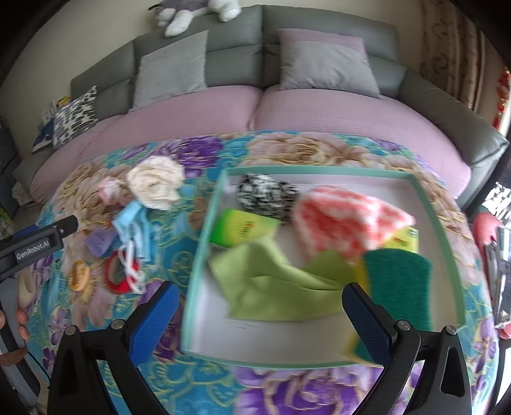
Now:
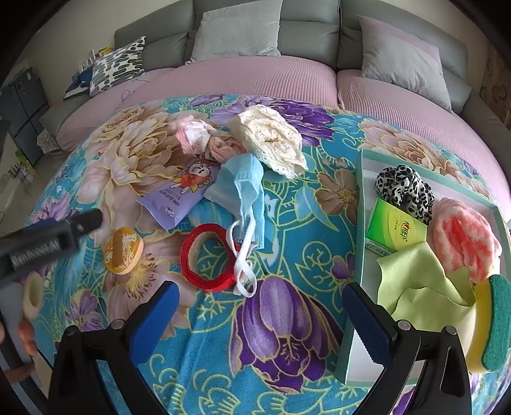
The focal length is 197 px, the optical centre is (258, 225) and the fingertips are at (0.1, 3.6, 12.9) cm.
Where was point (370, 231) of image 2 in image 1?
[212, 237]
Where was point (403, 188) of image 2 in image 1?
[248, 193]
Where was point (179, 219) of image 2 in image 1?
[104, 249]
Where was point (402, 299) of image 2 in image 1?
[249, 288]
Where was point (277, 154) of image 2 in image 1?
[148, 197]
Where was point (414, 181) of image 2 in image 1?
[255, 184]
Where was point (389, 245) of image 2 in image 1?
[228, 244]
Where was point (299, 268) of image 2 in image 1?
[169, 271]
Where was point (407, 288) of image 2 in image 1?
[248, 278]
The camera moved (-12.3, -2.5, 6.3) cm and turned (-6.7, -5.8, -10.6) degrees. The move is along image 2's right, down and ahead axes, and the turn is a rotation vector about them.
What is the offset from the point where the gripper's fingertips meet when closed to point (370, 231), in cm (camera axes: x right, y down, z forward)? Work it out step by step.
Match in image 1: (212, 237)
Lens distortion: too large to triangulate
Depth by eye ≈ 14.8 cm
Right of the camera ≈ 9.5 cm
Down from the camera ≈ 0.5 cm
Offset = (right, down, depth) - fingertips = (9.5, 0.5, 14.8) - (0.1, 3.6, 12.9) = (9.4, -3.1, 1.9) cm
If I closed now, would that point be between the fingertips? no
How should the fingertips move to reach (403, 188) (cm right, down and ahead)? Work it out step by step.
Match in image 1: (248, 193)
Lens distortion: too large to triangulate
Depth by eye ≈ 14.8 cm
Right of the camera ≈ 13.8 cm
Down from the camera ≈ -3.5 cm
Offset = (right, down, depth) - fingertips = (13.8, -3.5, 14.8) - (0.1, 3.6, 12.9) = (13.7, -7.1, 1.9) cm
If I closed now, would that point be between the fingertips? no
